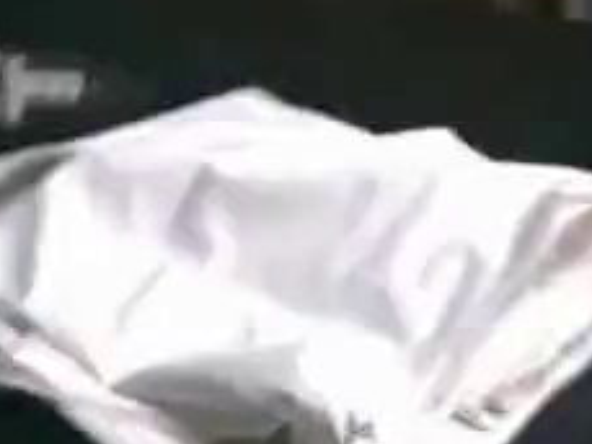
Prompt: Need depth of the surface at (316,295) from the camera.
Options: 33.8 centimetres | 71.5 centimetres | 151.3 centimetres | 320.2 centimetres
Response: 33.8 centimetres

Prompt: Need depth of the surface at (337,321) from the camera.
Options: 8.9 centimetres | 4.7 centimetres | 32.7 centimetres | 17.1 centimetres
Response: 32.7 centimetres

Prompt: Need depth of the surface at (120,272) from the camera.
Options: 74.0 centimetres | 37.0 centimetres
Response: 37.0 centimetres

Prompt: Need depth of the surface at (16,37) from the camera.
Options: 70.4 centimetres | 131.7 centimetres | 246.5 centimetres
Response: 70.4 centimetres

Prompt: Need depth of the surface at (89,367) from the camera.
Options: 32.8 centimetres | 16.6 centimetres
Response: 32.8 centimetres

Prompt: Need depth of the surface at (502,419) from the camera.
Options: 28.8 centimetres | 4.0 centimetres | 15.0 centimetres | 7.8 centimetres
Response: 28.8 centimetres

